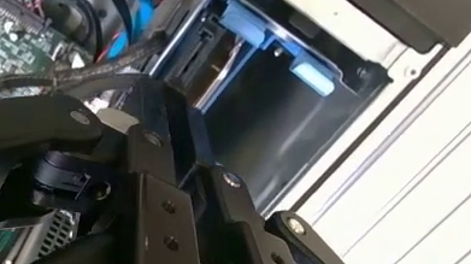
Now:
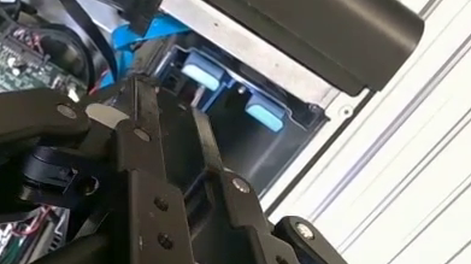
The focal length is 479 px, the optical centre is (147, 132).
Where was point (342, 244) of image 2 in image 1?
[359, 232]
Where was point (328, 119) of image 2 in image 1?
[390, 81]
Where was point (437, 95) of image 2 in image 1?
[470, 74]
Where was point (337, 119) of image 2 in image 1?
[402, 81]
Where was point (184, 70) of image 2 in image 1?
[222, 21]
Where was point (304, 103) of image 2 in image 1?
[362, 61]
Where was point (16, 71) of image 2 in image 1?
[13, 37]
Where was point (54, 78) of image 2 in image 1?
[56, 46]
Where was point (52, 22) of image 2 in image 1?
out of view
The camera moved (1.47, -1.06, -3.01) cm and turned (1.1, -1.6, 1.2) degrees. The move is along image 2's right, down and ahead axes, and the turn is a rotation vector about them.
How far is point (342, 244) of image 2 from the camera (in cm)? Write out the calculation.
Match in image 1: (359, 232)
Lens distortion: small
Without the rotation = (359, 232) rotated by (-1.1, 1.6, -1.2) degrees = (378, 238)
Disparity in x = 378 - 342 = 36 px
Pixels from centre = 378 - 147 = 231 px
Depth = (focal length * move right - pixels from centre * move ahead) / disparity = (479 * 1.47 - 231 * (-3.01)) / 36 = (704.13 - (-695.31)) / 36 = 1399.44 / 36 = 38.9 cm
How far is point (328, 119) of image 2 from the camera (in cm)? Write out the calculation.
Match in image 1: (390, 81)
Lens distortion: small
Without the rotation = (390, 81) rotated by (-1.1, 1.6, -1.2) degrees = (406, 84)
Disparity in x = 406 - 328 = 78 px
Pixels from centre = 406 - 147 = 259 px
Depth = (focal length * move right - pixels from centre * move ahead) / disparity = (479 * 1.47 - 259 * (-3.01)) / 78 = (704.13 - (-779.59)) / 78 = 1483.72 / 78 = 19.0 cm
